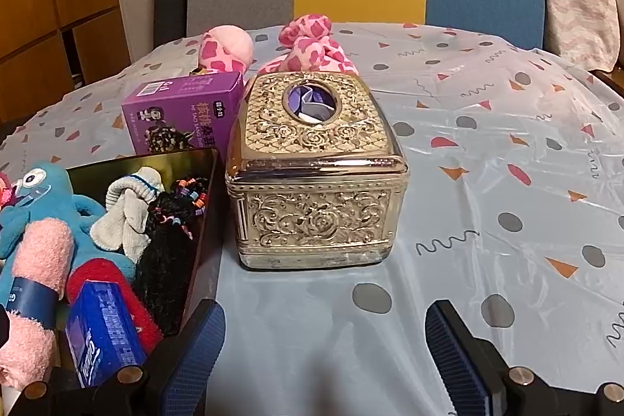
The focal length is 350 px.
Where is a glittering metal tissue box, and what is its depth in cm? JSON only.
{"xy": [318, 169], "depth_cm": 20.7}
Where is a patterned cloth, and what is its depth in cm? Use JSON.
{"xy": [581, 252], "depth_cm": 27.2}
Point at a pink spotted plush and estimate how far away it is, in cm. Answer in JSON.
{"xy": [225, 51], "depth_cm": 37.5}
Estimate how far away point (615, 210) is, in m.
0.316
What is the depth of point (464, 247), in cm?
28.4
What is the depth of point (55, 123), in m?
0.524
